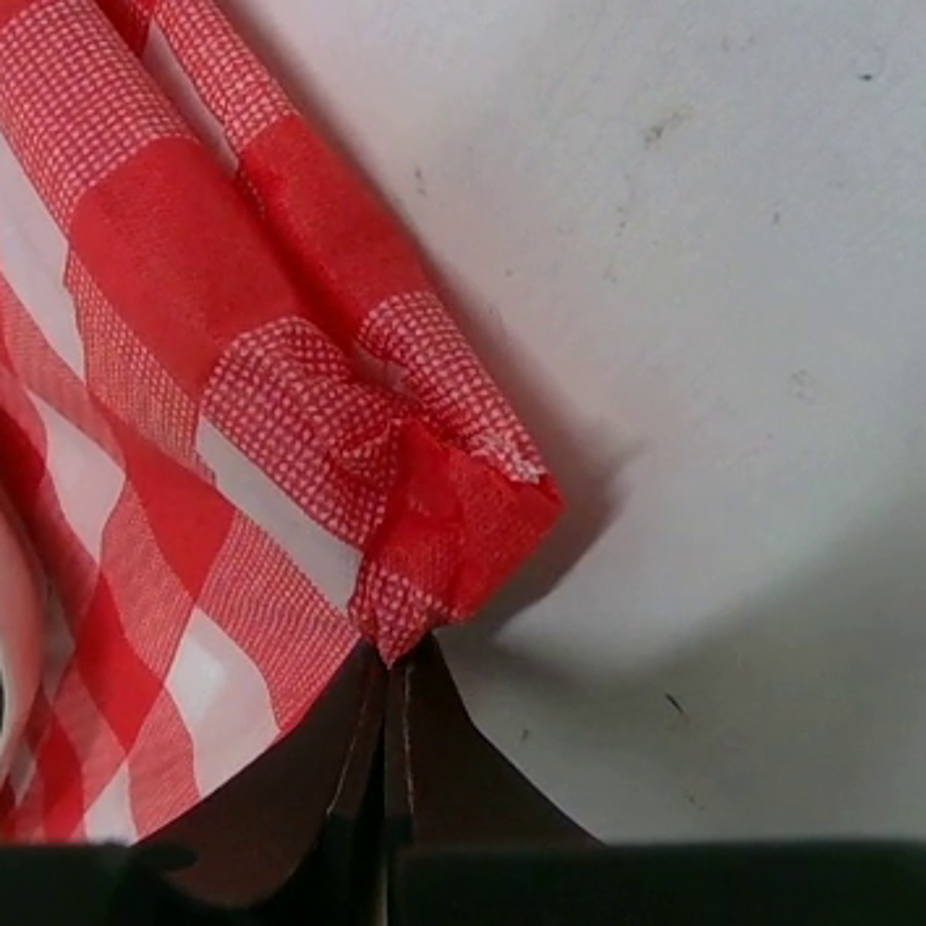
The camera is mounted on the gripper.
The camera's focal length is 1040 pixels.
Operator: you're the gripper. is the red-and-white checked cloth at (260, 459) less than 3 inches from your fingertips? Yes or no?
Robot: yes
